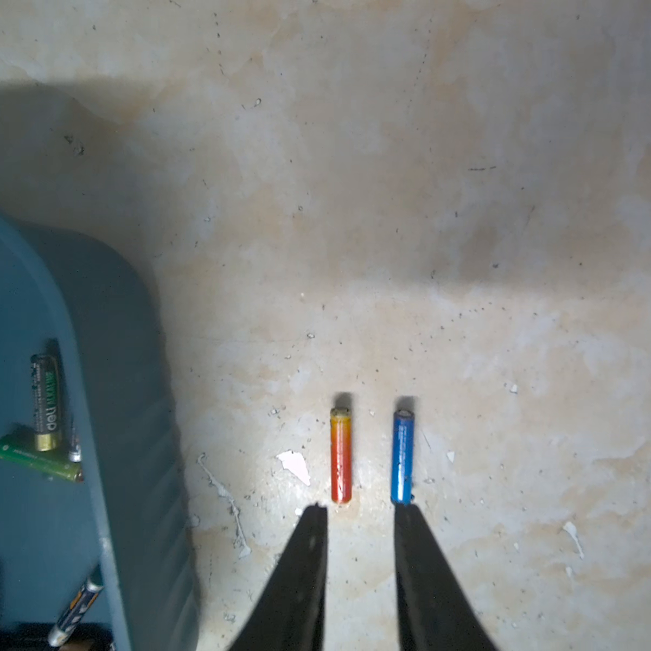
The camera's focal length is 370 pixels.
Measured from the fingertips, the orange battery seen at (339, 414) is 0.08 m away.
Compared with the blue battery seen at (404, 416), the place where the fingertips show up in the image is lower.
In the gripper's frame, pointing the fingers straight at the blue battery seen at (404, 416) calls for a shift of 0.03 m to the right and 0.03 m down.
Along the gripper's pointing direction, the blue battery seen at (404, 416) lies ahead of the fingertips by 0.07 m.
